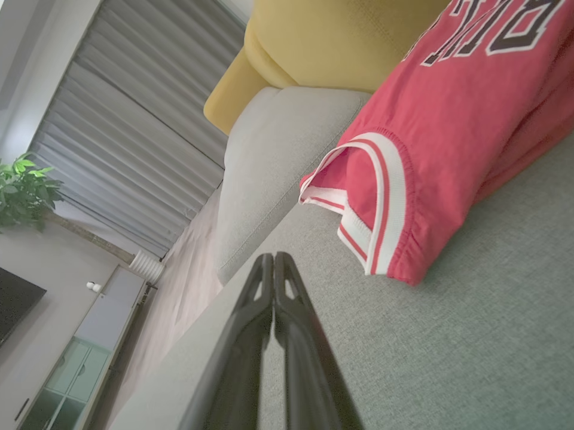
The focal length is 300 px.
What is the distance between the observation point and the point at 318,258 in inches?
11.45

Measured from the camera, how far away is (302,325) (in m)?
0.071

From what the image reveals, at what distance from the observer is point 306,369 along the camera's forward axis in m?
0.060

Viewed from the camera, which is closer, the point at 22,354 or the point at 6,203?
the point at 22,354

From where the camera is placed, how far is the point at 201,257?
2402 millimetres

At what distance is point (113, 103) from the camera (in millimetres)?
3387

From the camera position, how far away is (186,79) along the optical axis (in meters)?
3.446

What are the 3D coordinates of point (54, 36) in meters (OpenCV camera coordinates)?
(-2.422, -1.874, 2.982)

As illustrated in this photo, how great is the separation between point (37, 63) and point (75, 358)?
10.151 ft

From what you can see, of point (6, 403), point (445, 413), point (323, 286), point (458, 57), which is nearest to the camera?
point (445, 413)

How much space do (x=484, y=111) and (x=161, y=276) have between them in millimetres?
3737

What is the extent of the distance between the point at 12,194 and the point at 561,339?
150.78 inches

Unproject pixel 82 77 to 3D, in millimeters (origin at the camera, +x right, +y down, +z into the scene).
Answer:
(-2280, -1545, 3233)

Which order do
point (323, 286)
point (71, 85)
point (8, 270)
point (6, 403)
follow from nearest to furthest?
1. point (323, 286)
2. point (6, 403)
3. point (8, 270)
4. point (71, 85)

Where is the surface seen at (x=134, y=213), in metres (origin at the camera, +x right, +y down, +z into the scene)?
(-2.093, -0.023, 3.928)

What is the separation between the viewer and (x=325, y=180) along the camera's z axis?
0.308 m

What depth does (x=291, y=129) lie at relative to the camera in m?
0.804

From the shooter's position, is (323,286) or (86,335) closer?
(323,286)

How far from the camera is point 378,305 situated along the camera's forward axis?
204mm

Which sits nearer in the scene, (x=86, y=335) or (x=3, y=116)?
(x=86, y=335)

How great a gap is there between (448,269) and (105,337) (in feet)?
9.232

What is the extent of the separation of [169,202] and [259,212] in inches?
142.84

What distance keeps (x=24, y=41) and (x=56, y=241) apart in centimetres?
201.4
